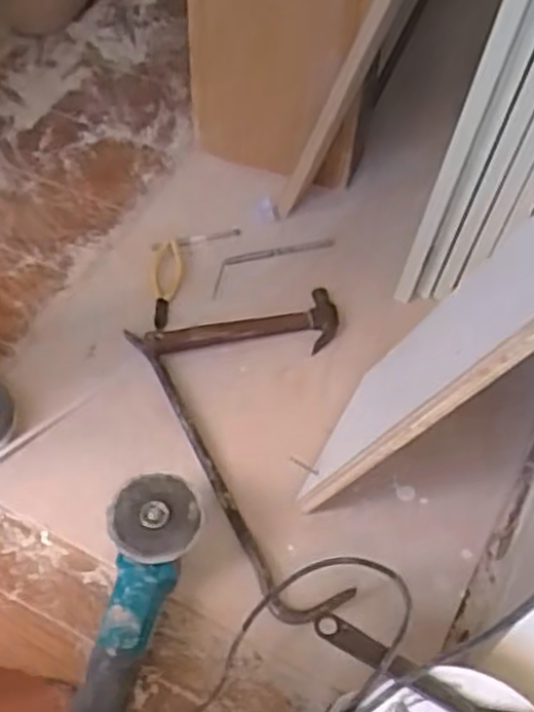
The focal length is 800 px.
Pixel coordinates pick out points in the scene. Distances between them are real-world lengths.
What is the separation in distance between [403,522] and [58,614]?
403 mm

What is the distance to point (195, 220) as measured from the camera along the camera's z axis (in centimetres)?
116.8

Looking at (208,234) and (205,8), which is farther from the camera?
(205,8)

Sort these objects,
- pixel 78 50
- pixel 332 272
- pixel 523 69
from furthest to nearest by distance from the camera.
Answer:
pixel 78 50 > pixel 332 272 > pixel 523 69

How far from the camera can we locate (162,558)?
2.602ft

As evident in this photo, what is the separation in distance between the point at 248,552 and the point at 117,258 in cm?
49.7

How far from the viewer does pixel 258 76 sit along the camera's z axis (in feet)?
4.414

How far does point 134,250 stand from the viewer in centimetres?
116.6

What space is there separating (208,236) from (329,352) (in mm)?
248

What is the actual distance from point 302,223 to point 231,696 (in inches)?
26.47

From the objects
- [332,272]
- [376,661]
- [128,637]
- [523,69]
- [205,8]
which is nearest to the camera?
[376,661]

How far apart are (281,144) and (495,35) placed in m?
0.560

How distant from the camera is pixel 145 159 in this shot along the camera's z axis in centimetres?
127.6

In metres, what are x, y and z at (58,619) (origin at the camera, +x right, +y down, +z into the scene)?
(-0.229, 0.288, 0.841)

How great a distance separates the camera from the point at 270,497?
952 millimetres

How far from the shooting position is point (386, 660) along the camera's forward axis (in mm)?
629

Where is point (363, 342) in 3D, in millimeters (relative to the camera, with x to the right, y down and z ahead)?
(124, -15, 1079)

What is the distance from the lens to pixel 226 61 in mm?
1328

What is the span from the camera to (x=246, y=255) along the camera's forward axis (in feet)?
3.766

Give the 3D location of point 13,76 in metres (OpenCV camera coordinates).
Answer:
(-0.421, -0.460, 1.362)

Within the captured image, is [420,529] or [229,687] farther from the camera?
[420,529]

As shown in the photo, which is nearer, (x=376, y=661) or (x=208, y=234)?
(x=376, y=661)

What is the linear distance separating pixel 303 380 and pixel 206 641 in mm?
378
